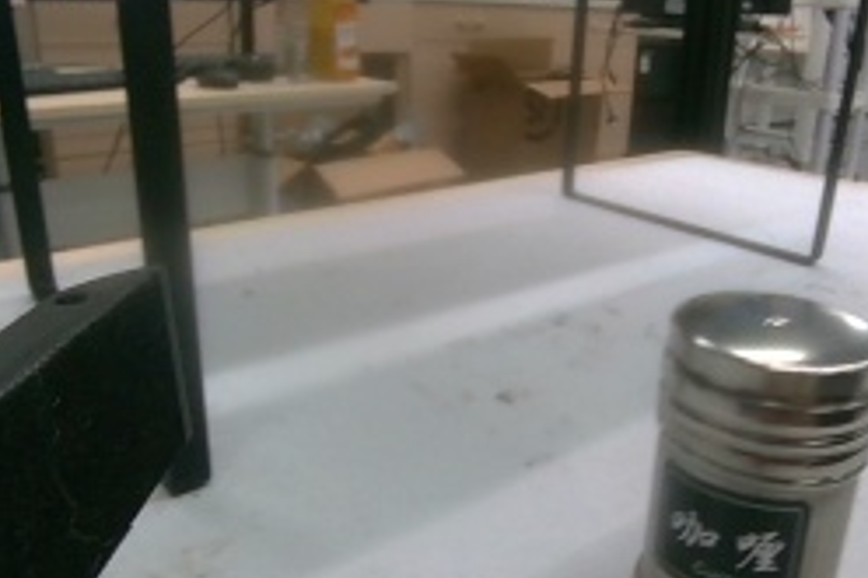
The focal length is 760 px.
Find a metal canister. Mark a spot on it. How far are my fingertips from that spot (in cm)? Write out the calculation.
Where the fingertips would meet: pixel (541, 317), depth ≈ 11.4 cm
Metal canister: pixel (771, 366), depth ≈ 13.3 cm
Ahead = object depth - fingertip depth = 13.3 - 11.4 = 1.9 cm
Right of the fingertips ≈ 4.2 cm
Down from the fingertips ≈ 1.0 cm
Distance = √(ahead² + right² + down²) = √(1.9² + 4.2² + 1.0²) = 4.7 cm
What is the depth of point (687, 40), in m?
1.573
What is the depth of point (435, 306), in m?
0.362
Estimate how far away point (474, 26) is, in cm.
305.2
